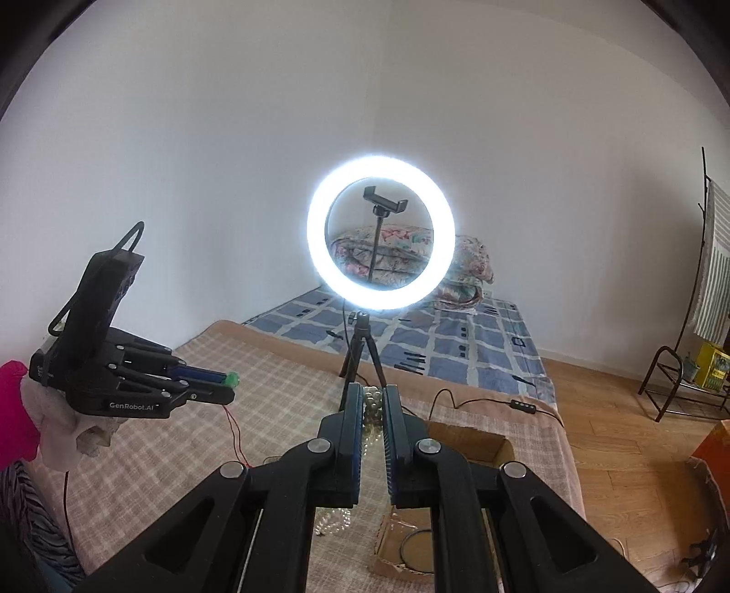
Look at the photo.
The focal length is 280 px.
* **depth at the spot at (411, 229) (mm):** 1247
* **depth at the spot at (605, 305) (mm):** 1308
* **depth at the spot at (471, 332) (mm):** 1009
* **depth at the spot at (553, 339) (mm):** 1515
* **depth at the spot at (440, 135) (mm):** 1372
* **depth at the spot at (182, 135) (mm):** 466
